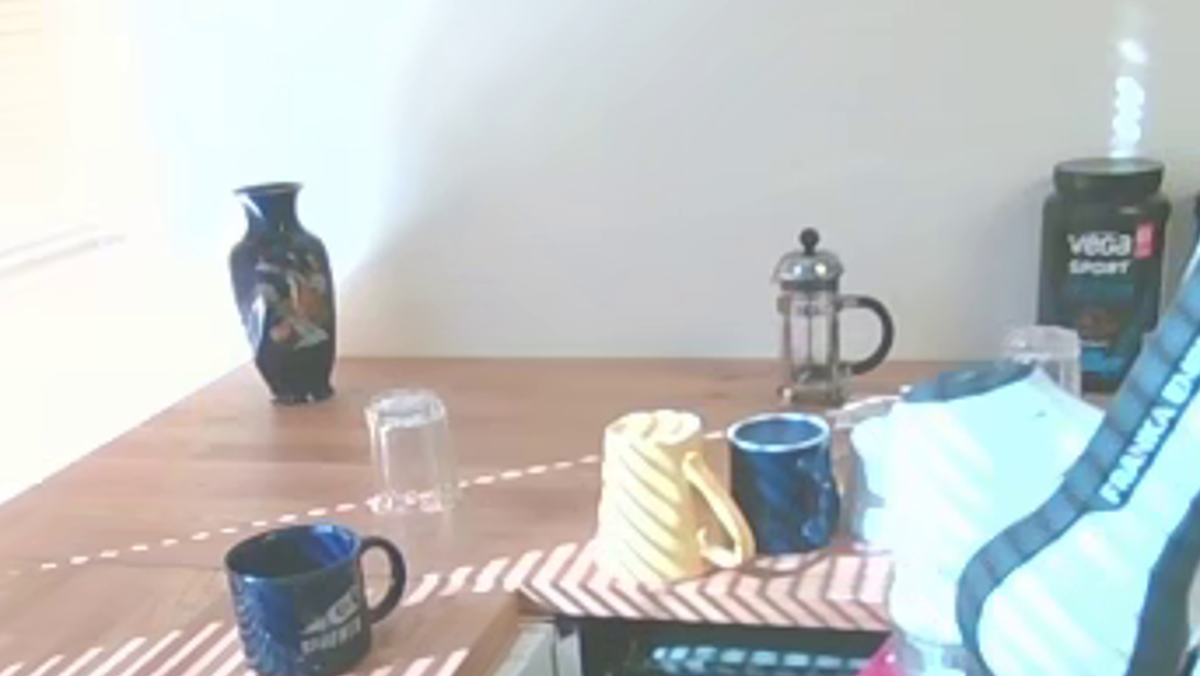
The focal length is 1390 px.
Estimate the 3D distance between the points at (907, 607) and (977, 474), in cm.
8.8
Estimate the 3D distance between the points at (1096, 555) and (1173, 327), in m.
0.096
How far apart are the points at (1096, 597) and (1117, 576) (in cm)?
1.2
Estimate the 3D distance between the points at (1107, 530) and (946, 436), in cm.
12.9
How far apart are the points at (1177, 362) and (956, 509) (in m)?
0.167
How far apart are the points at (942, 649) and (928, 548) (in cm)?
5.7
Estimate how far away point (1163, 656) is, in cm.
57.6
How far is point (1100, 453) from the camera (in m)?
0.563
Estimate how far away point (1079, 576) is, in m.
0.576
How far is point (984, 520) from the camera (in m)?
0.688
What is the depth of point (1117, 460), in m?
0.559
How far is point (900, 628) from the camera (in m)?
0.739
